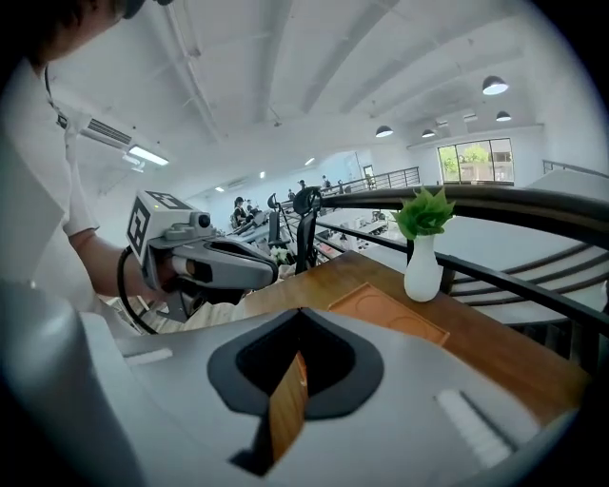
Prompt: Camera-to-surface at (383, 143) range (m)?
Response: The camera is 4.56 meters from the surface at (383, 143).

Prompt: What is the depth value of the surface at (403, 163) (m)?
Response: I'd estimate 5.00 meters.

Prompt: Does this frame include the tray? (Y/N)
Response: Y

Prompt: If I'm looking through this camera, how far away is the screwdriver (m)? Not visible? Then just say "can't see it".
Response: can't see it

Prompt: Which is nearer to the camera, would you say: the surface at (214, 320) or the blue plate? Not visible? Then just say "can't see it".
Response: can't see it

